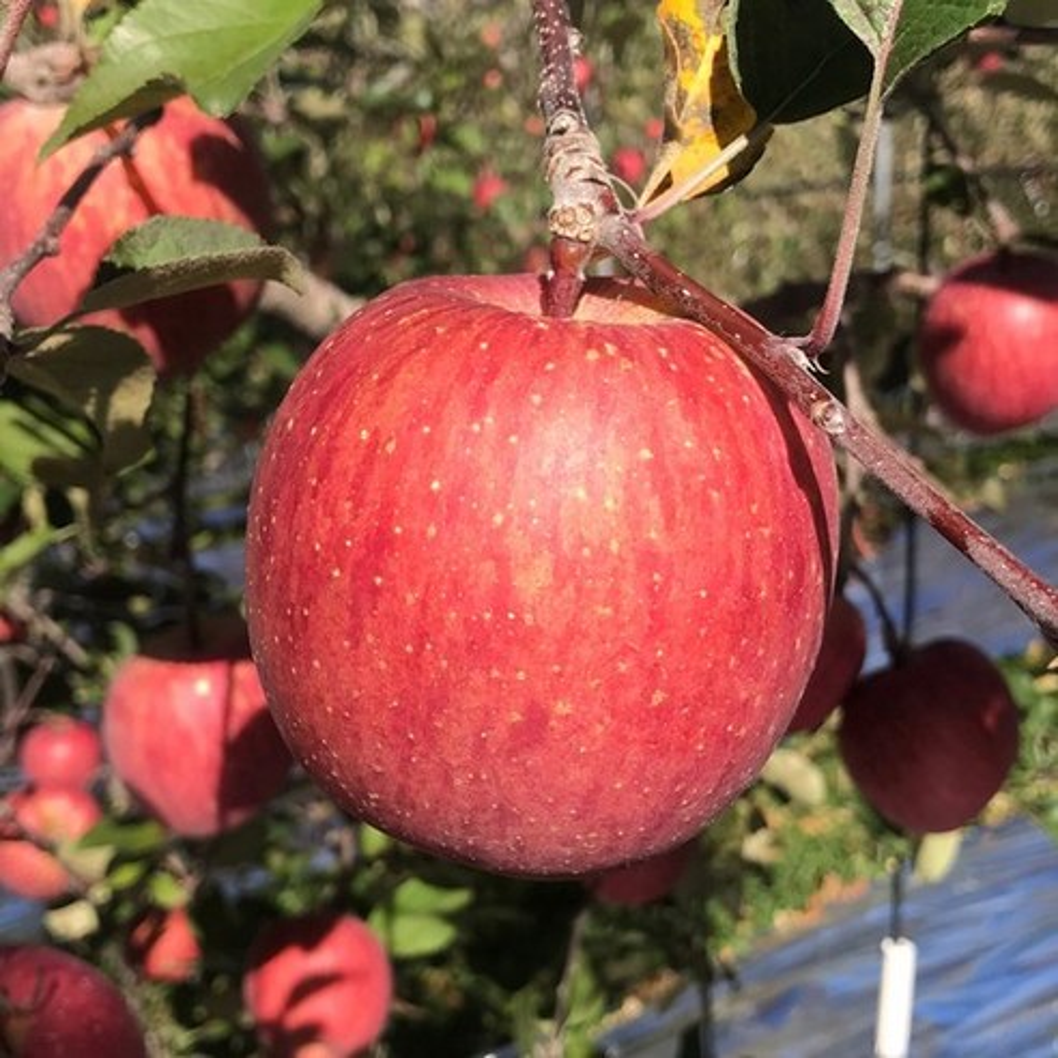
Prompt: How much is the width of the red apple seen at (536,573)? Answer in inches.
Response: About 3.5 inches across.

